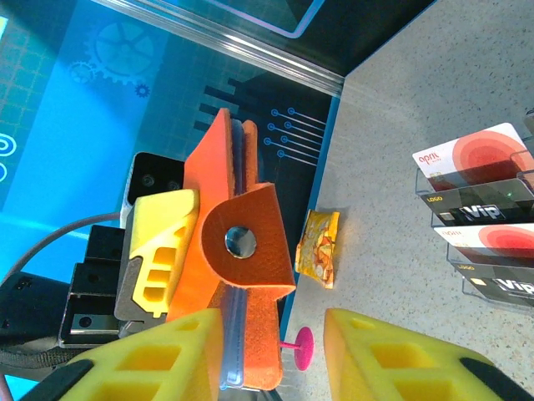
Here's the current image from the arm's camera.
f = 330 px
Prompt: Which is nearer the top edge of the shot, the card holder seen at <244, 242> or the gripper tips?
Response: the card holder seen at <244, 242>

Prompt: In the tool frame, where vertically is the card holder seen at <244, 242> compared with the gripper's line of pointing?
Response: 1.6 cm up

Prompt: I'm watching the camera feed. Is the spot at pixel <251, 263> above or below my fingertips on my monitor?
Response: above

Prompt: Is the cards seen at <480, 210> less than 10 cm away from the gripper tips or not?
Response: nope

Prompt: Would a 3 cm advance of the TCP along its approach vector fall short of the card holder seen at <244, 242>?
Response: nope

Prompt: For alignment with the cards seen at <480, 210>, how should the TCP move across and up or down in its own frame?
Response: 15.7 cm right / 4.0 cm down

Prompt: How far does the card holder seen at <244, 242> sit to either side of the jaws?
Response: 0.9 cm left

